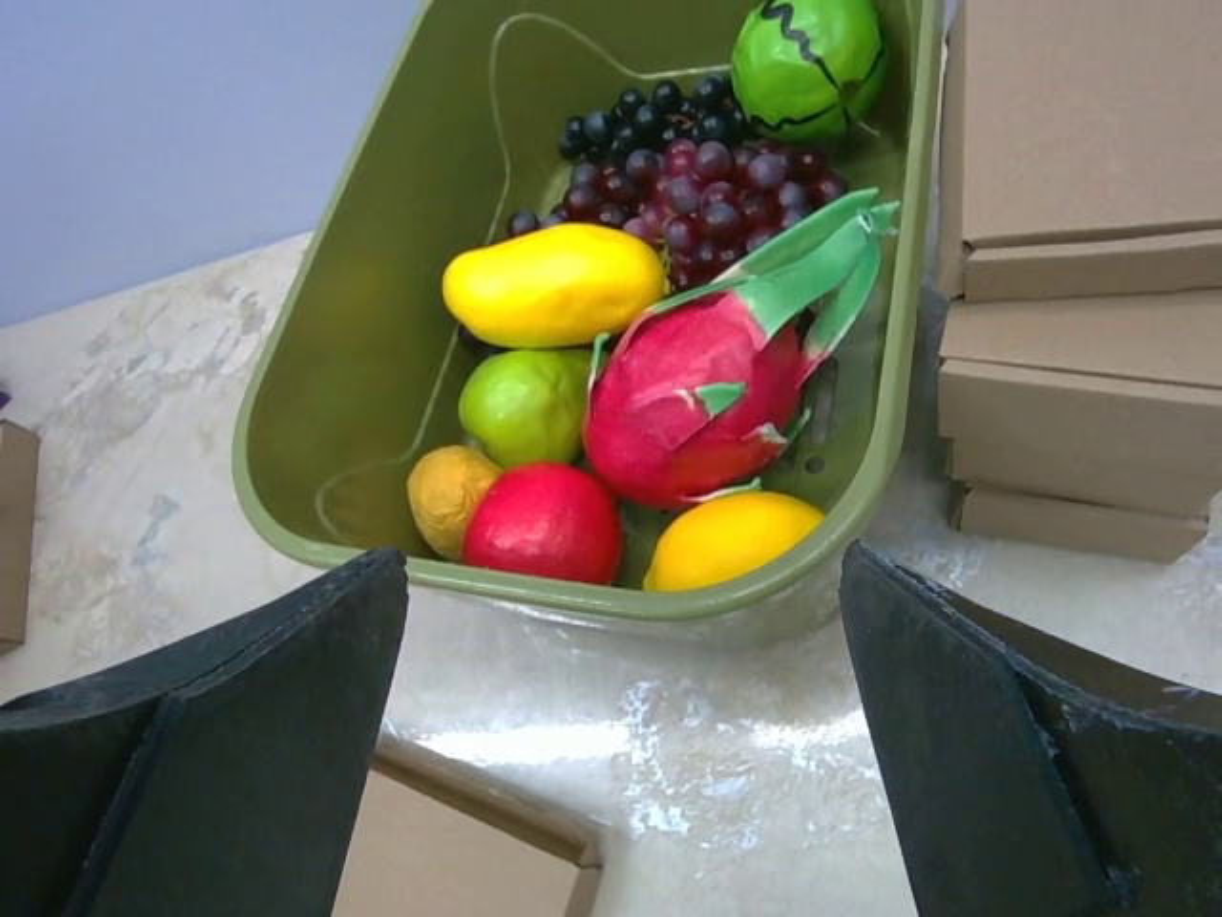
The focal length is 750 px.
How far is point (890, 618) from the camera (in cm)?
12.0
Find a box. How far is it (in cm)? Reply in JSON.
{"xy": [1079, 134], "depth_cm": 23.2}
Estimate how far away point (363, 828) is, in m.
0.39
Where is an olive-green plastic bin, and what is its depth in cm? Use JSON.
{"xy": [363, 371], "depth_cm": 38.6}
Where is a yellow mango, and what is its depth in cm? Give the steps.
Location: (562, 285)
Endpoints: (457, 318), (657, 258)
Size in pixels = √((657 − 457)² + (318 − 258)²) = 209 px
Real size ≈ 10.8 cm
Distance from the camera = focal length × real size / size in pixels = 750 × 10.8 / 209 = 38.8 cm
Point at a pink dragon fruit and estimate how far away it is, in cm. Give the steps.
Location: (697, 390)
Endpoints: (588, 459), (867, 297)
Size in pixels = √((867 − 588)² + (459 − 297)²) = 323 px
Real size ≈ 14.4 cm
Distance from the camera = focal length × real size / size in pixels = 750 × 14.4 / 323 = 33.4 cm
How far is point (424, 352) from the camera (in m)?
0.43
